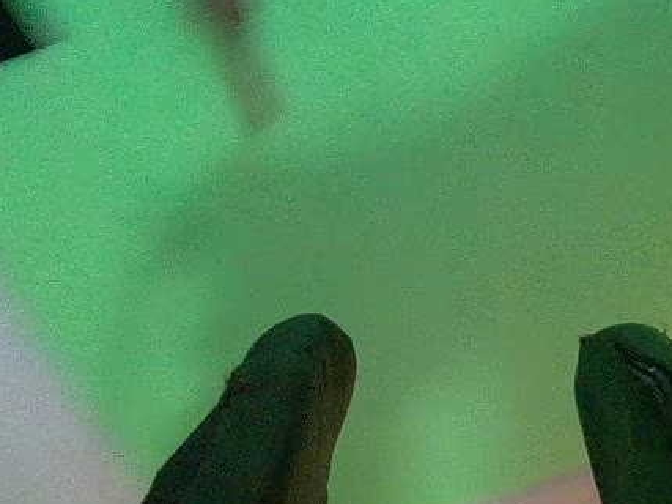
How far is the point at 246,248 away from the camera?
213 millimetres

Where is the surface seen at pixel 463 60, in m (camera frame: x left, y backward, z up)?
(-0.038, -0.190, 0.056)

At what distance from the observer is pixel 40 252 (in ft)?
0.68

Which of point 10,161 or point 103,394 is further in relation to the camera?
point 103,394

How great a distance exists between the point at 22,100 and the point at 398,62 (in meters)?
0.10

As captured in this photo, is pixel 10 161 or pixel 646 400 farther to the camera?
pixel 10 161

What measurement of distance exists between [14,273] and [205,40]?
95 millimetres

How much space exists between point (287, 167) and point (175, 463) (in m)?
0.14

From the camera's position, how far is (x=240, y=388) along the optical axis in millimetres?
80

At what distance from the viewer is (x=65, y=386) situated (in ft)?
0.79

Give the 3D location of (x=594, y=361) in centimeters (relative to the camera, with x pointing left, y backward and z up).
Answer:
(-3.8, -9.0, -1.6)

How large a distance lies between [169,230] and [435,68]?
9.5 cm

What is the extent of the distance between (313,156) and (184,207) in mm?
42

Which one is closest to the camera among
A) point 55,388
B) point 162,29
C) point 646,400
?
point 646,400

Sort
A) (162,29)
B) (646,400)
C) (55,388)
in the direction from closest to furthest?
(646,400)
(162,29)
(55,388)

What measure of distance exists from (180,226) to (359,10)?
3.31 inches

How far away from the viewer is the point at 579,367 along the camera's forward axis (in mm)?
98

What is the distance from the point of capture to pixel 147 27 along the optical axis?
173 mm

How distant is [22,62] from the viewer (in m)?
0.18

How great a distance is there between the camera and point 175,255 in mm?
212

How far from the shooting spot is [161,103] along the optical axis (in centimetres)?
18.5

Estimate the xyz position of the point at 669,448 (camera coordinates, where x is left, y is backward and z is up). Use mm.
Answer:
(-36, -64, -21)
